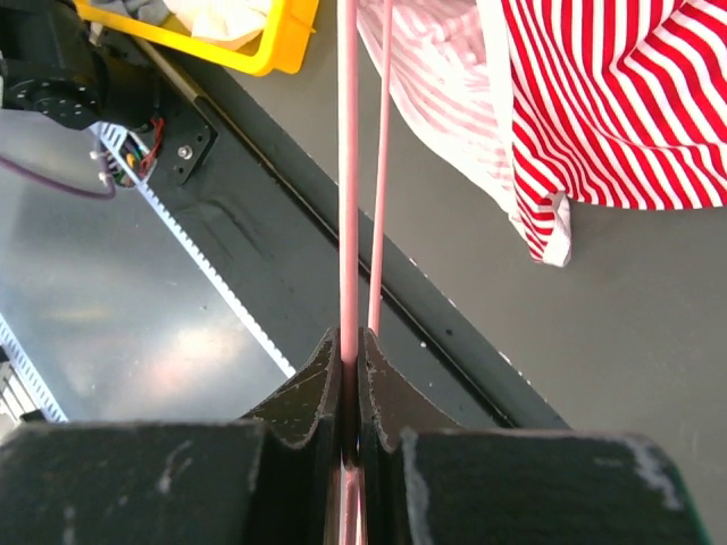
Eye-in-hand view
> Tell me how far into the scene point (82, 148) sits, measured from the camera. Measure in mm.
528 millimetres
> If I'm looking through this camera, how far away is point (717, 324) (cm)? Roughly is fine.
28 centimetres
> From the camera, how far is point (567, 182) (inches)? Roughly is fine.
11 inches
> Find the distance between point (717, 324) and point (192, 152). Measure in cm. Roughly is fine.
46 centimetres
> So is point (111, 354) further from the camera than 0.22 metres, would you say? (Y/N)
Y
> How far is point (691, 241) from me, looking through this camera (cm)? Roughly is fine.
28 centimetres
